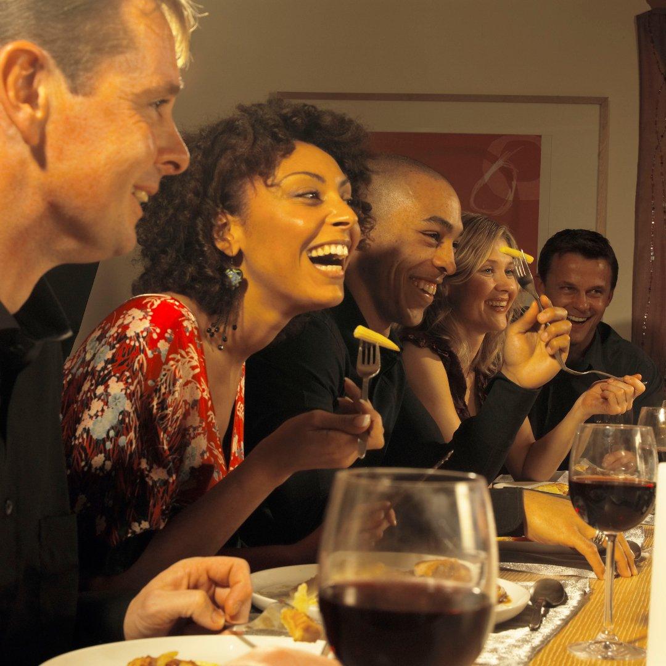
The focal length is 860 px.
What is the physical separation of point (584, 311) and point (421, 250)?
27.3 inches

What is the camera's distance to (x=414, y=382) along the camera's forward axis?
6.70ft

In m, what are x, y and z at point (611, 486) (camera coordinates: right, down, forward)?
(0.25, 0.14, 0.78)

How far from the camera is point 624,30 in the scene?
2.12 m

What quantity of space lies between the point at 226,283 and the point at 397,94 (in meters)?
0.78

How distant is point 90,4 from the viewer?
945 mm

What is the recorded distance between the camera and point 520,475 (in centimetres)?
227

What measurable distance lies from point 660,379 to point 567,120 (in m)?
0.84

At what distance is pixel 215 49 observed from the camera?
57.7 inches

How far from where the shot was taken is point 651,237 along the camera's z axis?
226cm

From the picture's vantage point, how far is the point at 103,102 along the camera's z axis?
3.24ft

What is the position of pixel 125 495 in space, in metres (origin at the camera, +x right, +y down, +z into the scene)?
(-0.28, 0.22, 1.17)

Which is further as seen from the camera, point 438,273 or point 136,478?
point 438,273

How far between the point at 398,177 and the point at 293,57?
1.19ft

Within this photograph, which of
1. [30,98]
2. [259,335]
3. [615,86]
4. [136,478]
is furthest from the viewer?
[615,86]

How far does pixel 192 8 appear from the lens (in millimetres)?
1339

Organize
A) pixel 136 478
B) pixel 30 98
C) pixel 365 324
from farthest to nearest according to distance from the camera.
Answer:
pixel 365 324
pixel 136 478
pixel 30 98

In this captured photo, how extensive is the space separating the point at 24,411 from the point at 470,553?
24.5 inches

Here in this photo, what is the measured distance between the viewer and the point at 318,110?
1504 millimetres

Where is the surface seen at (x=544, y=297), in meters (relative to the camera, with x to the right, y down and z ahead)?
(0.52, -0.09, 2.11)

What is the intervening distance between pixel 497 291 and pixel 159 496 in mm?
1226

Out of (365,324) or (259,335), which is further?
(365,324)

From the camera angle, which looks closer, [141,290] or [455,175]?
[141,290]
